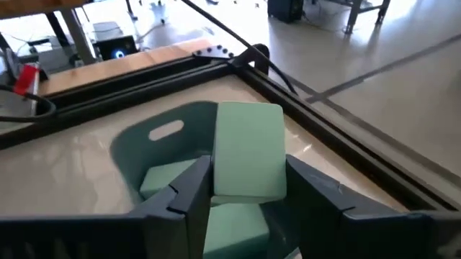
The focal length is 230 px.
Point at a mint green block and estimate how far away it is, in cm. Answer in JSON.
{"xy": [250, 179], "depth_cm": 9.1}
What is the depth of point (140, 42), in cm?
261.3
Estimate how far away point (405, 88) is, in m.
1.79
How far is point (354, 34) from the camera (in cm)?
259.2
